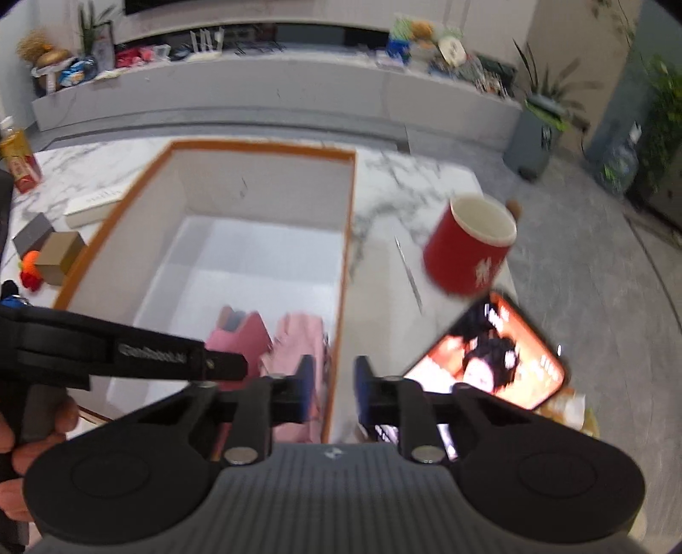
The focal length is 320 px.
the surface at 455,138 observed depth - 1526 millimeters
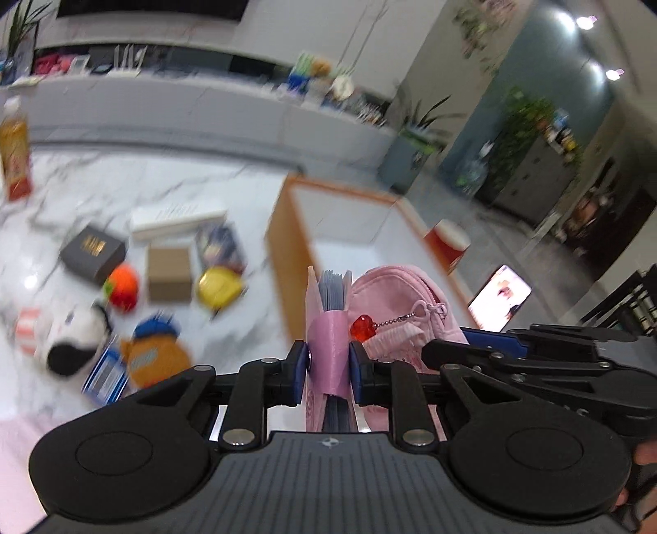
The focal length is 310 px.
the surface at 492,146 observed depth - 2256 millimeters
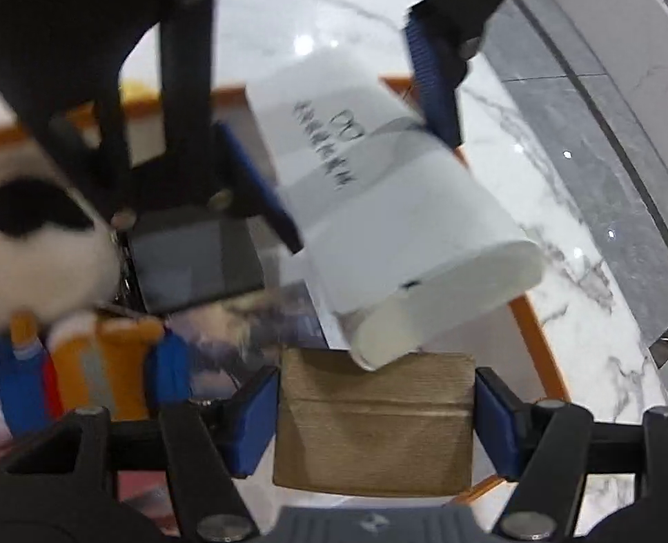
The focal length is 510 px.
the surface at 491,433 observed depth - 109 millimeters
